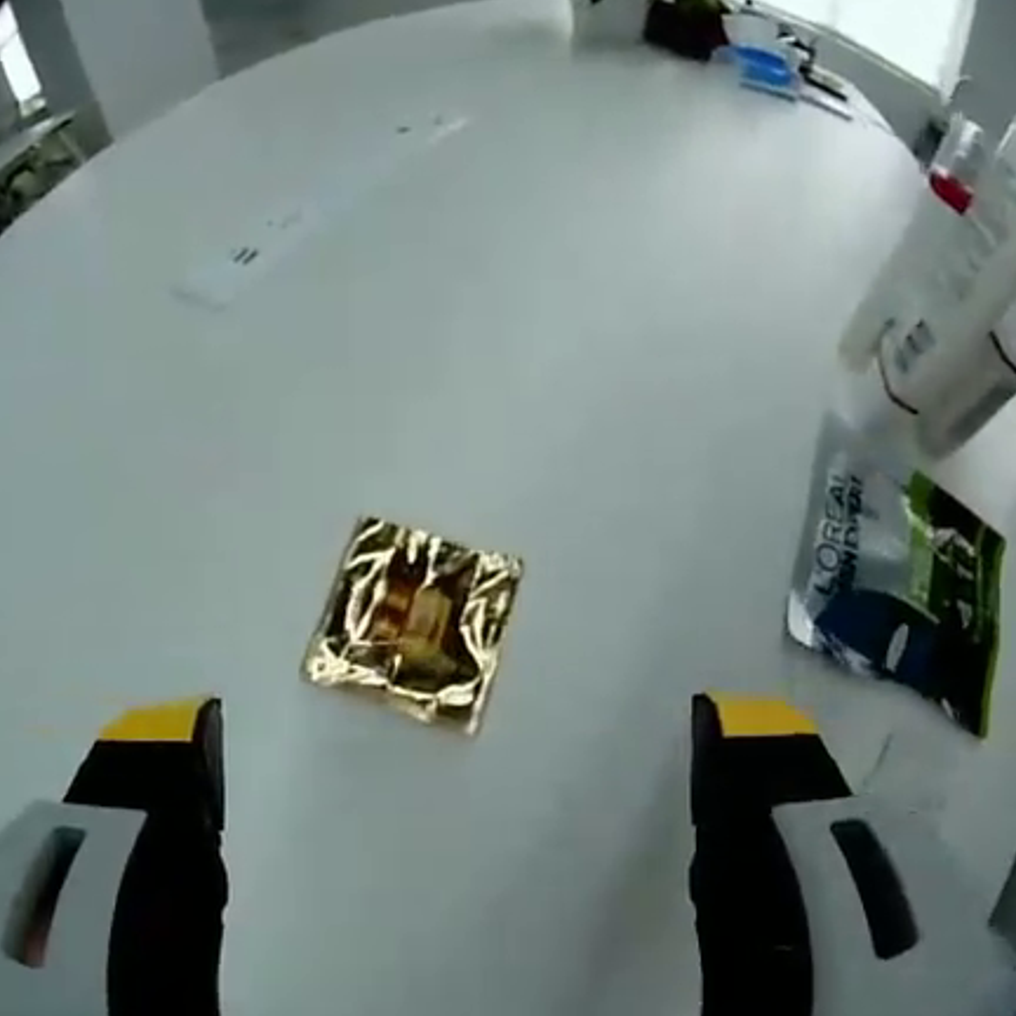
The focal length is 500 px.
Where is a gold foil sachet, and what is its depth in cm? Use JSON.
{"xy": [419, 605], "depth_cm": 16.7}
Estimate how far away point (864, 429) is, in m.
0.183
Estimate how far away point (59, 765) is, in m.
0.140
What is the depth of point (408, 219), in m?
0.272
